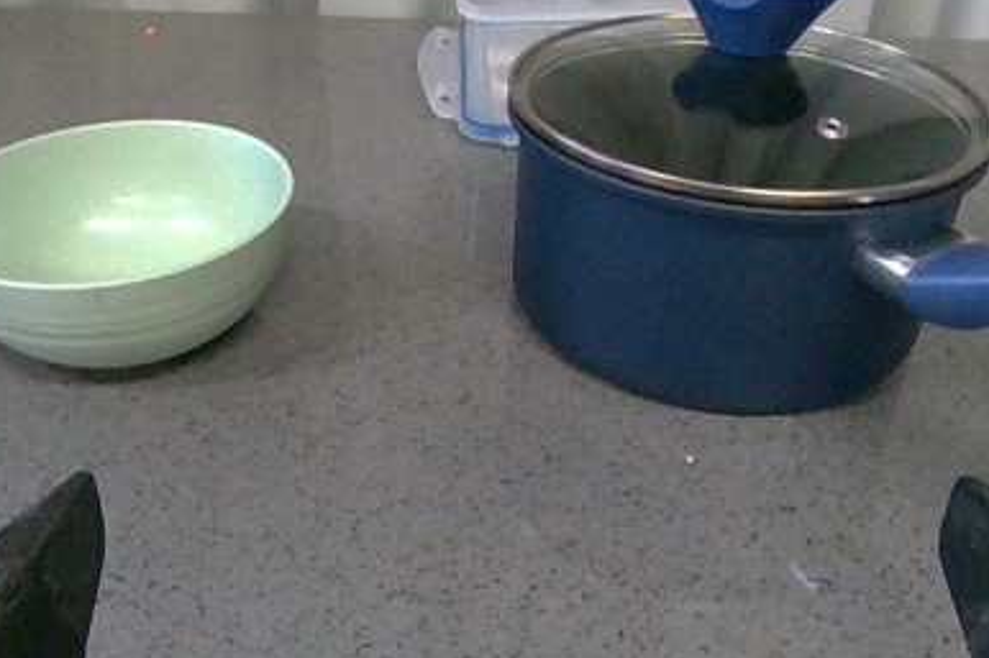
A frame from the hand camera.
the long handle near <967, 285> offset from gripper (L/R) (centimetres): 14.3 to the right
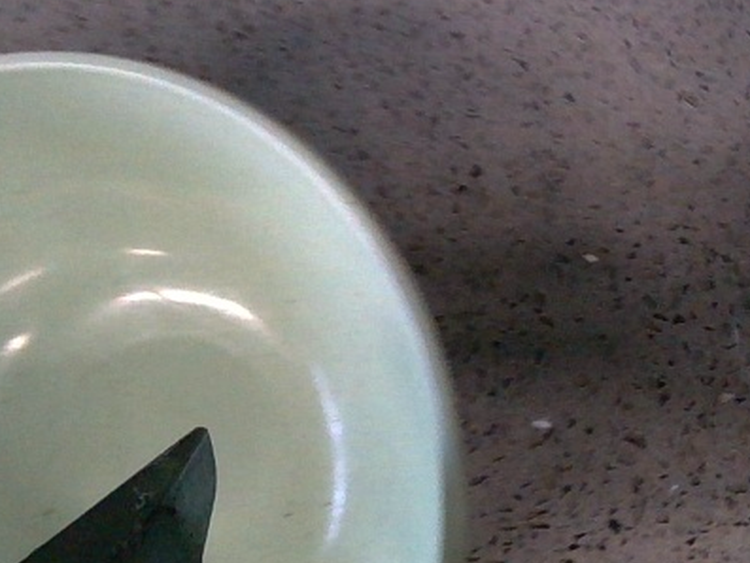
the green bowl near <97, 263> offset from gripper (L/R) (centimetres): 7.4 to the left
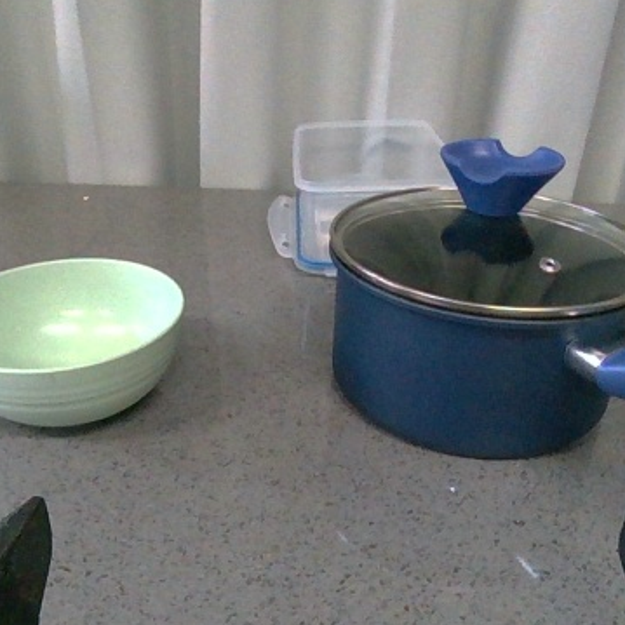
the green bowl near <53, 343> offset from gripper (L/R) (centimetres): 14.1 to the left
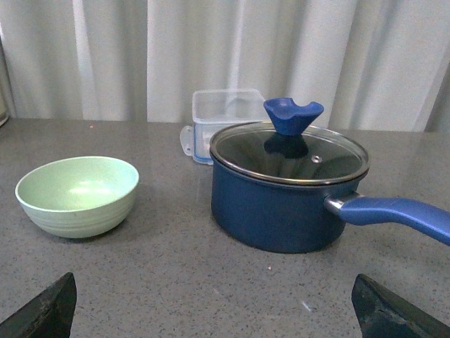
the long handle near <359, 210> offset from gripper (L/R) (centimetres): 14.3 to the right
